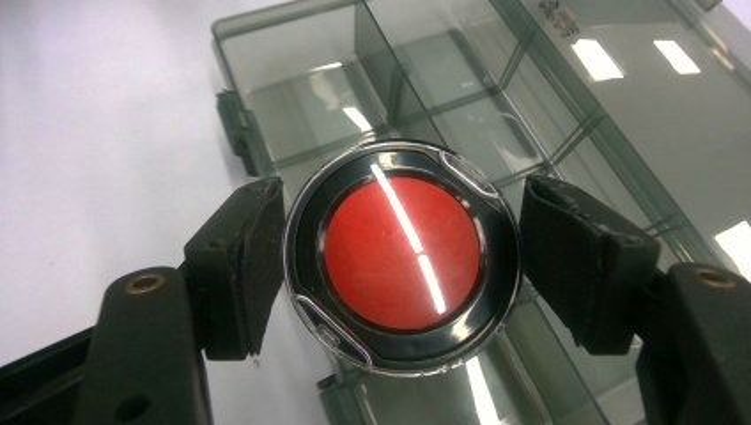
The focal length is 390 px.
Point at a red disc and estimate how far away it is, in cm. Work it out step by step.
Location: (402, 243)
Edge pixels: (332, 217), (471, 287)
Apparent size = √((471 - 332)² + (287 - 217)²) = 156 px
Real size ≈ 3.7 cm
Depth = focal length · real size / apparent size = 390 · 3.7 / 156 = 9.2 cm
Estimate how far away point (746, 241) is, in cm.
17.5
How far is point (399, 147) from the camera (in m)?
0.094
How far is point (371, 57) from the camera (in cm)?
18.5
